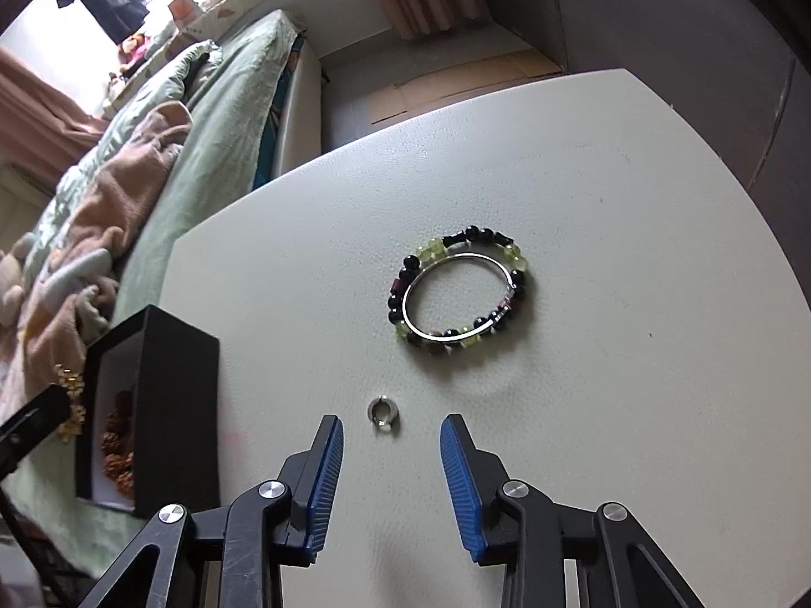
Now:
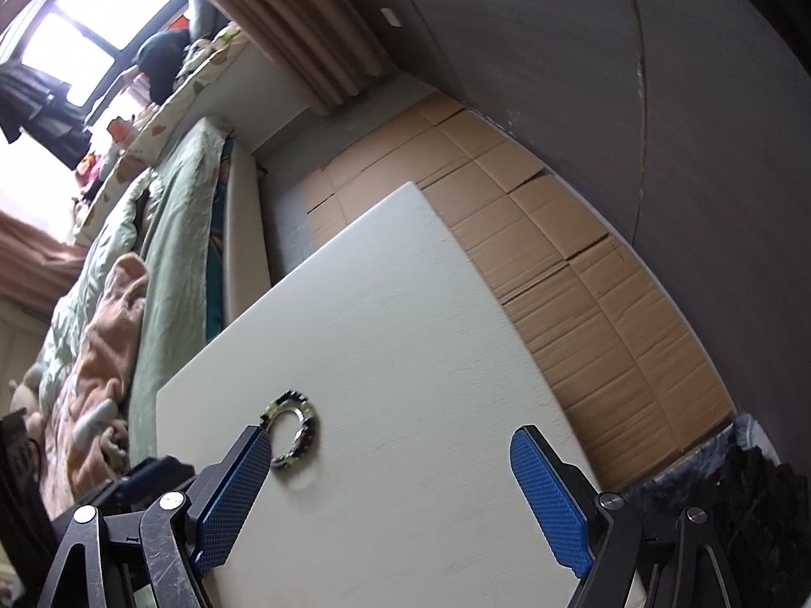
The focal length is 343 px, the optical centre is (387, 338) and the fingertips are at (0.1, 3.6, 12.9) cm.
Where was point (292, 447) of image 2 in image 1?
[491, 314]
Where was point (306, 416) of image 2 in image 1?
[515, 268]
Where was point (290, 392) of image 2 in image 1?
[472, 230]
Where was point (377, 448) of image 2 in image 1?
[643, 335]
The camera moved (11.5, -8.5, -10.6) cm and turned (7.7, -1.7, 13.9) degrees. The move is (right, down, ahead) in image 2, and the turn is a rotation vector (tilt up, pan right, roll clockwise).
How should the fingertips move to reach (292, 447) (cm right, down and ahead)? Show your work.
In image 1: (491, 314)
Lens distortion: small
With the camera's turn undone = (491, 314) rotated by (-7.7, 1.7, -13.9) degrees = (498, 334)
Disparity in x = 498 - 292 = 206 px
Pixels from centre = 498 - 387 = 111 px
Depth = (focal length * move right - pixels from centre * move ahead) / disparity = (343 * 11.5 - 111 * (-10.6)) / 206 = (3944.5 - (-1176.6)) / 206 = 5121.1 / 206 = 24.9 cm
Right of the camera: about -7.3 cm
Down from the camera: about 8.5 cm
From the fingertips = (right, down, depth) - fingertips = (-7.3, 8.5, 24.9) - (0.1, 3.6, 12.9) = (-7.4, 4.9, 12.0) cm
Between the fingers? no
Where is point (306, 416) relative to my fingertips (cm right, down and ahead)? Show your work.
In image 1: (515, 268)
Lens distortion: small
With the camera's turn undone = (515, 268) rotated by (-7.7, 1.7, -13.9) degrees = (509, 285)
Disparity in x = 509 - 306 = 203 px
Pixels from centre = 509 - 387 = 122 px
Depth = (focal length * move right - pixels from centre * move ahead) / disparity = (343 * 11.5 - 122 * (-10.6)) / 203 = (3944.5 - (-1293.2)) / 203 = 5237.7 / 203 = 25.8 cm
Right of the camera: about -6.3 cm
Down from the camera: about 6.1 cm
From the fingertips = (right, down, depth) - fingertips = (-6.3, 6.1, 25.8) - (0.1, 3.6, 12.9) = (-6.4, 2.5, 12.9) cm
Between the fingers? no
